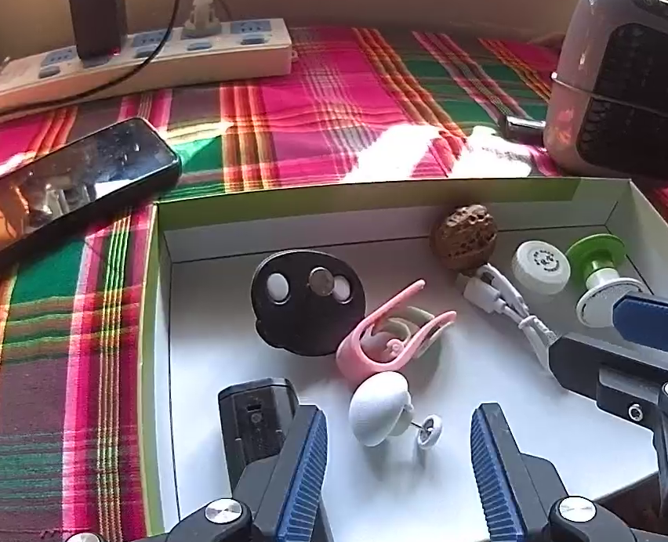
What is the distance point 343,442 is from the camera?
6.35 inches

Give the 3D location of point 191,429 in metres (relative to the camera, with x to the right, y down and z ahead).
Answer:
(-0.051, 0.055, 0.160)

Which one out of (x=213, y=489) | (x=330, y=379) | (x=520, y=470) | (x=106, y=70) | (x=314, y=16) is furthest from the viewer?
(x=314, y=16)

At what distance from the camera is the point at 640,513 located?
140 millimetres

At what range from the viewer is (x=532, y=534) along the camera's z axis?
0.067 metres

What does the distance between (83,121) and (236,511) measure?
0.322m

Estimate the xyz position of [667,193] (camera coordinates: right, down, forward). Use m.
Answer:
(0.246, -0.062, 0.296)

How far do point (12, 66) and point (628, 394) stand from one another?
0.478 m

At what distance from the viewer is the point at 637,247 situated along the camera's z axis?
22.7cm

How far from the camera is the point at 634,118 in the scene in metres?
0.245

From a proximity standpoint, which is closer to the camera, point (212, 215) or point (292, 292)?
point (292, 292)

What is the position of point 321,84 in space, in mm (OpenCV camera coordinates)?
(-12, -143, 351)

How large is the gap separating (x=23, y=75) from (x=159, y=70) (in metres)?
0.124

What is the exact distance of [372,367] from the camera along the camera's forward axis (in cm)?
16.0

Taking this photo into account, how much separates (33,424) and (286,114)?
0.241 m

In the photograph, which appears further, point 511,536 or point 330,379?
point 330,379

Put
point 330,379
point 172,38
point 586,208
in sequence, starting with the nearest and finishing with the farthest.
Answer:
point 330,379 → point 586,208 → point 172,38

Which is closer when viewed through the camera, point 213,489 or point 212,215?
point 213,489

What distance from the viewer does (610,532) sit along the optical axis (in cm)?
6.2

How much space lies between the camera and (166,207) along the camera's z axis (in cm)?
19.0

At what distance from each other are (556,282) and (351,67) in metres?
0.266

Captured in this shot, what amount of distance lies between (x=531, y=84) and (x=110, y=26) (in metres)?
0.365

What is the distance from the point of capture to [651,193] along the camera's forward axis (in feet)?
0.953
